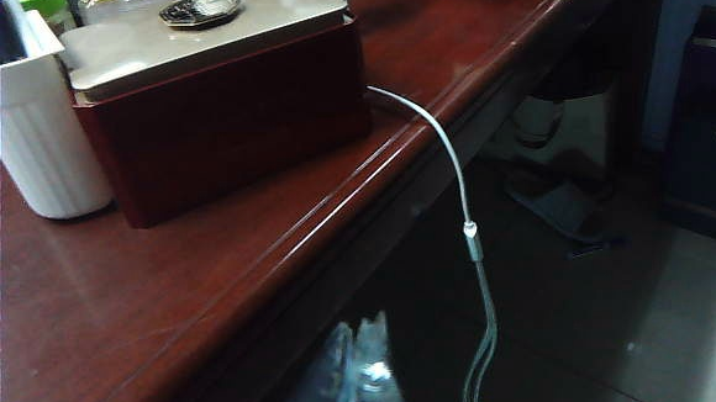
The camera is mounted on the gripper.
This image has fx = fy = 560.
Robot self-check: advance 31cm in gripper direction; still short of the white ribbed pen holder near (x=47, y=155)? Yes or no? no
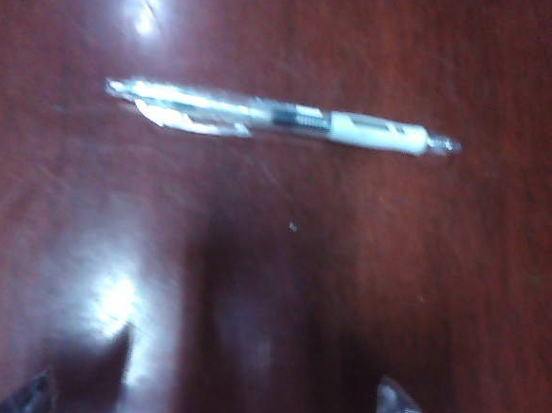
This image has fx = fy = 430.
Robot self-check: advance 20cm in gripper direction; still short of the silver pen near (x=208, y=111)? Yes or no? no
